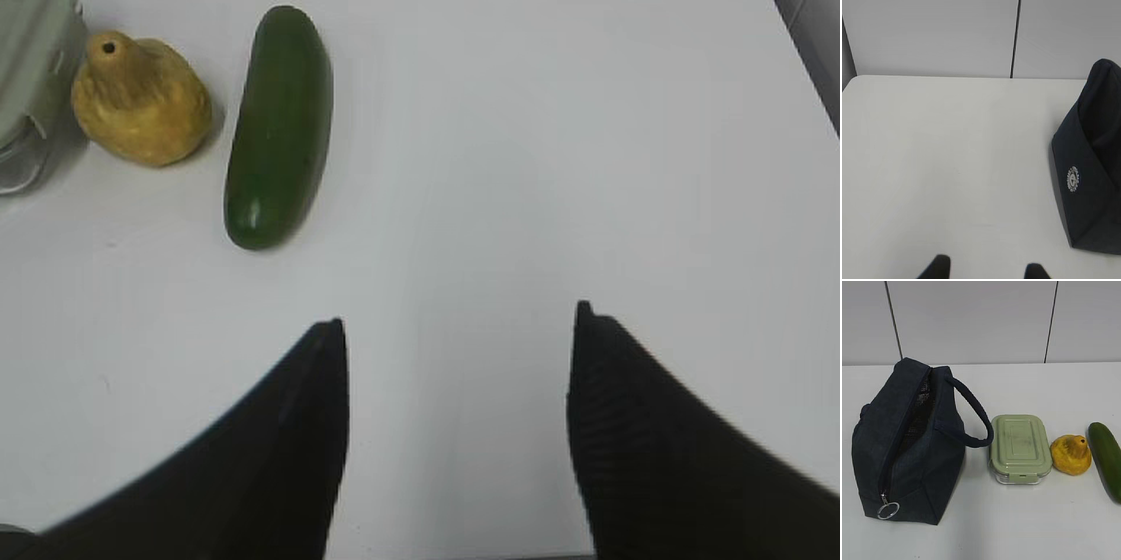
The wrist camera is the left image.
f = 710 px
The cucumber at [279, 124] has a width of 53 millimetres.
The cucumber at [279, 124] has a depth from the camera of 400 millimetres.
